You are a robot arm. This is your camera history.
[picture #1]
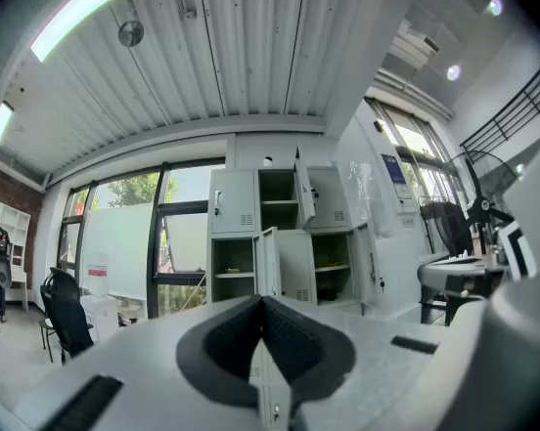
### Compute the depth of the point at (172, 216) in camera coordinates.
1.65 m

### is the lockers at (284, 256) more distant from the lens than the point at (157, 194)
no

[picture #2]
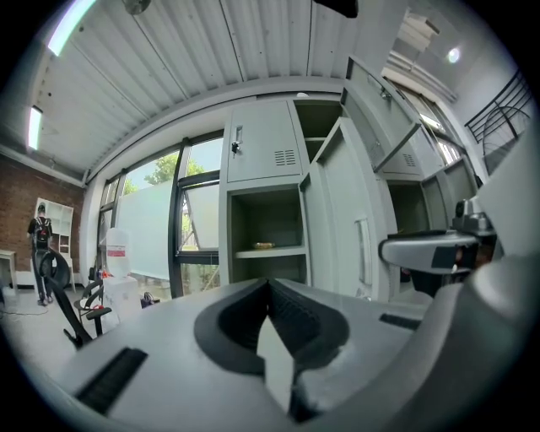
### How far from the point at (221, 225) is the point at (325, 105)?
0.72 m

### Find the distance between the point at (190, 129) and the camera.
1.29 m

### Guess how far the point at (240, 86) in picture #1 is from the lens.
1.26 m

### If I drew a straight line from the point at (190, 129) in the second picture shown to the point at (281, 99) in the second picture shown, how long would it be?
1.43 m

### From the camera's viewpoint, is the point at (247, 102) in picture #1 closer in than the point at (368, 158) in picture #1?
yes

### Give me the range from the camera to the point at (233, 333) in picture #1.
0.07 m

